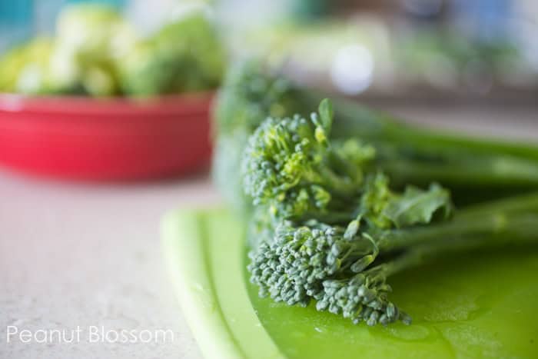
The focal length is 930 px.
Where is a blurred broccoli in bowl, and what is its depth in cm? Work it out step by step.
Position in the image: (174, 59)
Endpoints: (121, 81), (219, 42)
Apparent span = √((219 − 121)² + (81 − 42)²) = 105 px
Actual span ≈ 6.0 cm
Distance from the camera = focal length × actual span ÷ apparent span = 930 × 6.0 ÷ 105 = 53.1 cm
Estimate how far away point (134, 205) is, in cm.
48.9
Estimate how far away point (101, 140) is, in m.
0.492
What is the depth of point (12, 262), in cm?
41.6
